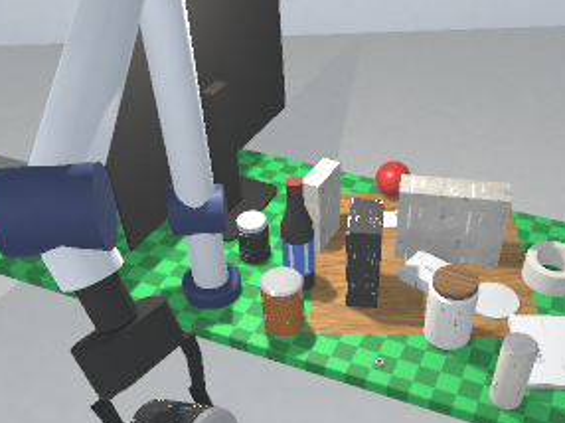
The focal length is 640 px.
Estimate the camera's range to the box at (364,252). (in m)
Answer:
Along the camera's viewing axis, the box at (364,252) is 1.095 metres out.
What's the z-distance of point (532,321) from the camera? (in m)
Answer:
Judging by eye, point (532,321) is 1.101 metres from the camera.
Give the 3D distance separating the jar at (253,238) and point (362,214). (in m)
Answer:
Point (362,214) lies at a distance from the jar at (253,238) of about 0.238 metres.
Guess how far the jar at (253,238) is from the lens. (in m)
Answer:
The camera is separated from the jar at (253,238) by 1.245 metres.
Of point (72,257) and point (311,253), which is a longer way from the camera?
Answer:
Comparing how far point (72,257) and point (311,253) are from the camera, the farther is point (311,253).
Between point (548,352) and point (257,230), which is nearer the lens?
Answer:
Measured from the camera, the closer of point (257,230) and point (548,352) is point (548,352).
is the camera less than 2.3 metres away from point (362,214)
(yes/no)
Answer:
yes
